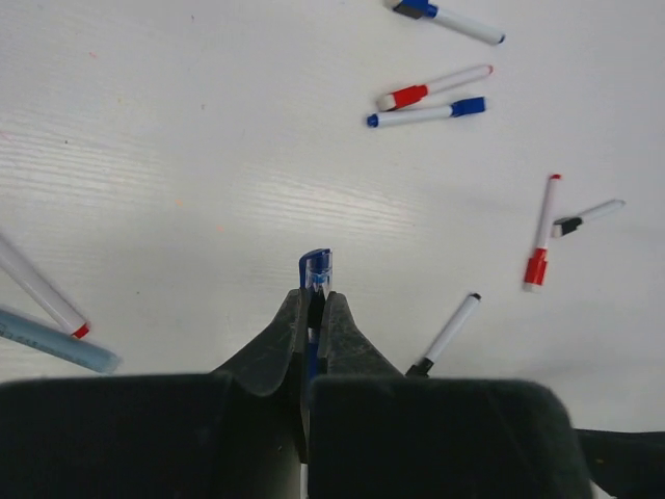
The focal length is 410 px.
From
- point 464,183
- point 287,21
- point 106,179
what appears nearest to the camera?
point 106,179

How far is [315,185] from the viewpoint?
28.2 centimetres

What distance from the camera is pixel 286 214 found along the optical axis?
275mm

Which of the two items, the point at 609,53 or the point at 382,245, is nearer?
the point at 382,245

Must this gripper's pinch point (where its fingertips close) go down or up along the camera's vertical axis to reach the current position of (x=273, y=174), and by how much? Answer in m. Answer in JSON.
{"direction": "up", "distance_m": 0.070}

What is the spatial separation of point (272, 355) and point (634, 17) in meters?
0.519

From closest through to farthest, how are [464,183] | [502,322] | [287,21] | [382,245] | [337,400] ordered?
[337,400] < [287,21] < [382,245] < [464,183] < [502,322]

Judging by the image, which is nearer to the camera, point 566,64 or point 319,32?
point 319,32

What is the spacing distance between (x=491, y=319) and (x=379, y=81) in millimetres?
224

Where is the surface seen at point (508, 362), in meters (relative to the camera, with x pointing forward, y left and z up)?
(0.378, -0.162, -0.100)

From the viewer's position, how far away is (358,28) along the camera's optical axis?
0.933 feet

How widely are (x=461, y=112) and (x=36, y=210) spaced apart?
29.2 cm

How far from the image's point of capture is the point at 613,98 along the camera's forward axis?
15.96 inches

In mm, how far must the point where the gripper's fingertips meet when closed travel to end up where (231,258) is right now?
129

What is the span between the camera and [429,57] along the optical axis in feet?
1.020

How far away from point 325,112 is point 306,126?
0.058ft

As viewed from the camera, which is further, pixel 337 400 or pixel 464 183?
pixel 464 183

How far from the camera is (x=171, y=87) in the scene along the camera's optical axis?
0.782ft

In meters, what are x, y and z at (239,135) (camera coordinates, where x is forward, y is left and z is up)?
(0.257, 0.061, 0.076)

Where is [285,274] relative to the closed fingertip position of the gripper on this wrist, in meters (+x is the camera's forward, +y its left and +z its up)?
(0.130, 0.029, 0.003)

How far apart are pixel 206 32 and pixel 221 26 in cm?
1.1

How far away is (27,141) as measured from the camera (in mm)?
212

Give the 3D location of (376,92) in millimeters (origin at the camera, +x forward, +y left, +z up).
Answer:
(295, -30, 119)

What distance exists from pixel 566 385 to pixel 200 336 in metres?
0.372

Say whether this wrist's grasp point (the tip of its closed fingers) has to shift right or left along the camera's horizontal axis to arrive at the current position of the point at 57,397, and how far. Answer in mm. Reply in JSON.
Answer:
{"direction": "left", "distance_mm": 17}

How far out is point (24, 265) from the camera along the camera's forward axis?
8.49 inches

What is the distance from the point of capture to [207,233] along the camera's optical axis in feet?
0.836
